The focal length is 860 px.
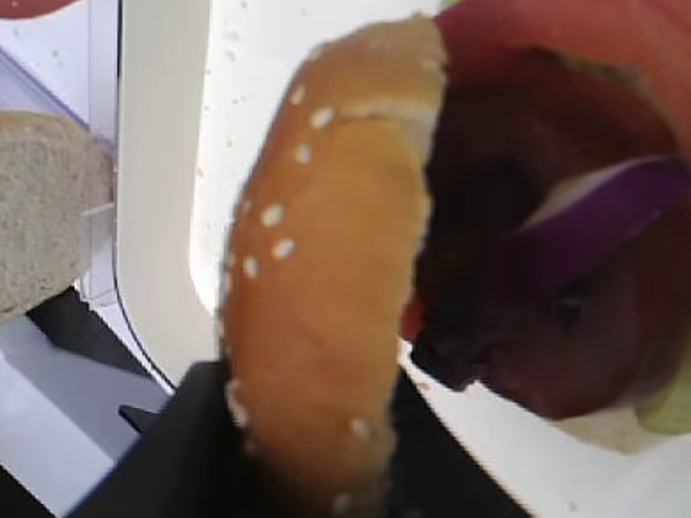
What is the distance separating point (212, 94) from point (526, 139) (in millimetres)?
139

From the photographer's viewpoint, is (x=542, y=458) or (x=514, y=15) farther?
(x=542, y=458)

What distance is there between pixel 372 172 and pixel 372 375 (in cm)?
2.1

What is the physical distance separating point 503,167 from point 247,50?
0.383ft

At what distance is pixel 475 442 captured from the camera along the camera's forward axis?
22.5cm

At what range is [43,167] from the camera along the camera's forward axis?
28.6 cm

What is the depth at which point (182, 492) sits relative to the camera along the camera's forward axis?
8.6 cm

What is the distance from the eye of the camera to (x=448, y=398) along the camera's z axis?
0.739 ft

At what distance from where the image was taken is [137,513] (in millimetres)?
82

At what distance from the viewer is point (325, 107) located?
0.091m

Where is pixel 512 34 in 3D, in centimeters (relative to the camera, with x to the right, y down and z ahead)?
(2.8, -3.7, 14.3)

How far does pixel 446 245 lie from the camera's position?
0.486 ft

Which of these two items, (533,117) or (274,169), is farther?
(533,117)

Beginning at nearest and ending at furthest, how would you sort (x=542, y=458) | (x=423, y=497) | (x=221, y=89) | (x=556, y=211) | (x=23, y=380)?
(x=423, y=497) < (x=556, y=211) < (x=542, y=458) < (x=221, y=89) < (x=23, y=380)

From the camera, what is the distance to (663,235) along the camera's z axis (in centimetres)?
12.7

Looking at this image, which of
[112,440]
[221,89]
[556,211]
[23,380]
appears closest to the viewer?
[556,211]

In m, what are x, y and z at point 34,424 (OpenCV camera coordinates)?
(-0.164, 0.087, 0.459)

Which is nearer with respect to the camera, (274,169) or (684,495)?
(274,169)

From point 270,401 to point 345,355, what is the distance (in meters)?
0.010

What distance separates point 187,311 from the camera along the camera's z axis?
302mm

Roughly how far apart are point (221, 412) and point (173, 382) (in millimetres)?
191

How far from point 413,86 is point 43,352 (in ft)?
1.275

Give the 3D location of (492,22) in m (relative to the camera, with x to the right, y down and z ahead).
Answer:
(0.025, -0.040, 0.145)
